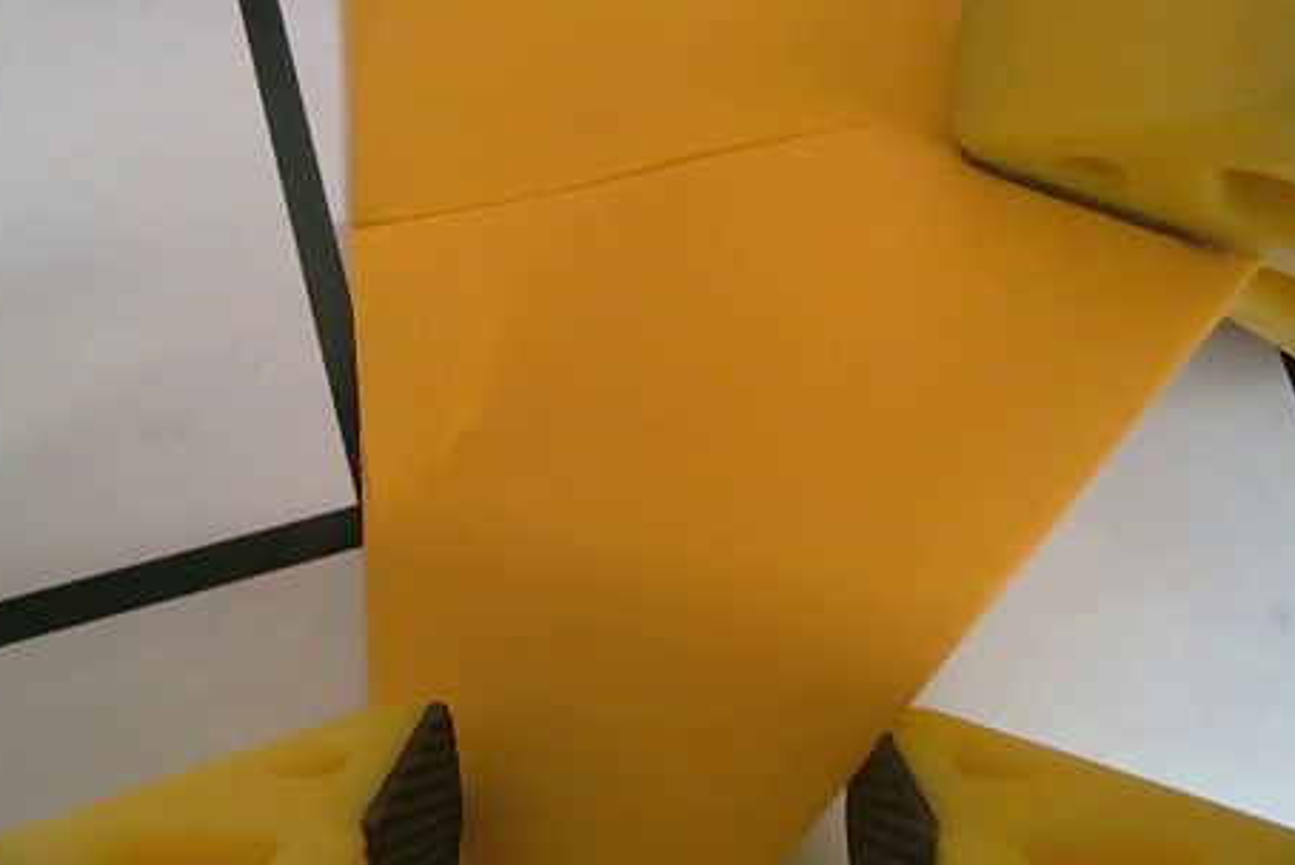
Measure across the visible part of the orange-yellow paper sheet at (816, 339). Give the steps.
True size ≈ 7.9 cm
Edge pixels: (360, 339), (1196, 339)
Size in the image = 1196 − 360 = 836 px
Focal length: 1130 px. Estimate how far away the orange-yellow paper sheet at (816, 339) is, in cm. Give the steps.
Distance from the camera = focal length × true size / size in the image = 1130 × 7.9 / 836 = 10.7 cm
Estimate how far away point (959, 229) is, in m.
0.113
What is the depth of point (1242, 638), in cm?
11.7
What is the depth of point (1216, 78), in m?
0.065
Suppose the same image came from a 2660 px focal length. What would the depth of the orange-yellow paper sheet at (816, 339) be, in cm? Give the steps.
Distance from the camera = focal length × true size / size in the image = 2660 × 7.9 / 836 = 25.1 cm
